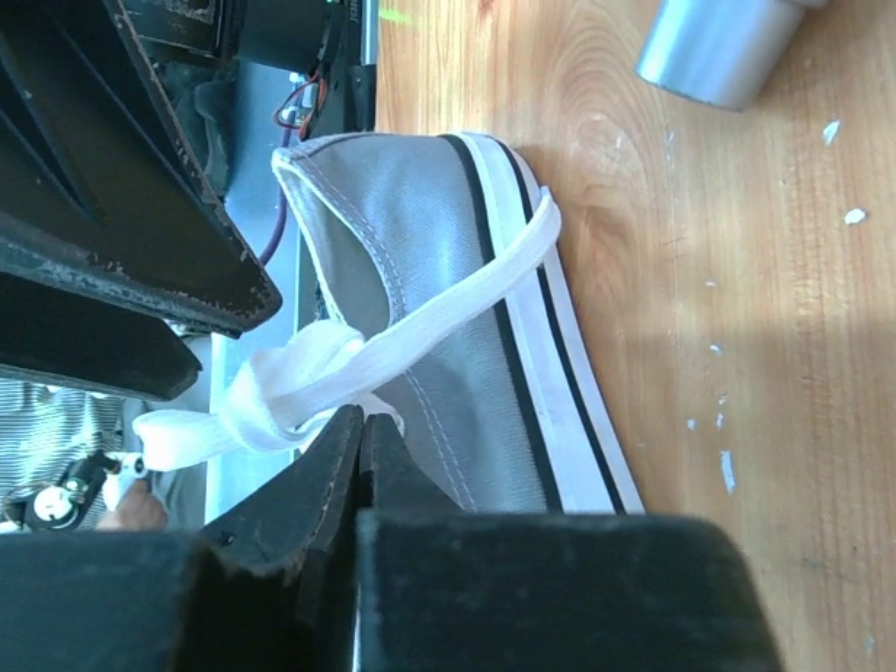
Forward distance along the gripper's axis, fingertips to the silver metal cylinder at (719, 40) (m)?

The silver metal cylinder at (719, 40) is 0.04m ahead.

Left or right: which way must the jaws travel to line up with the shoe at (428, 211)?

I'd say right.

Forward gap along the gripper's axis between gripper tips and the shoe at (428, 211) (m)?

Approx. 0.07m.

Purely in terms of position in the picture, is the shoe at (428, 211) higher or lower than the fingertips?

The shoe at (428, 211) is higher in the picture.

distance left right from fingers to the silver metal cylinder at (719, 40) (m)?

0.07m right or so.

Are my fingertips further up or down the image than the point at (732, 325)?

The fingertips are further down in the image.

